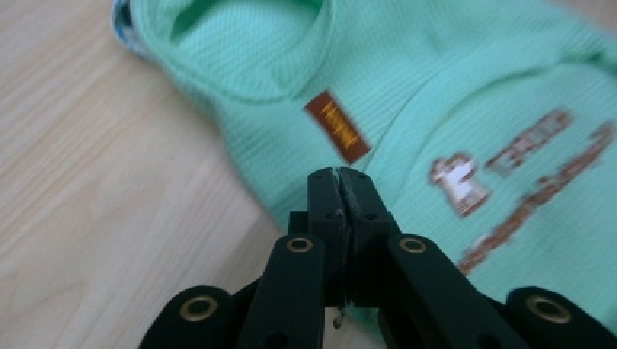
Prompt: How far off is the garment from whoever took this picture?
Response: About 11.6 cm

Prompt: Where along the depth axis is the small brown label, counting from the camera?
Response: About 10.4 cm

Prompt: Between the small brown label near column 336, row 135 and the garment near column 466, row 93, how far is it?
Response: About 5.3 cm

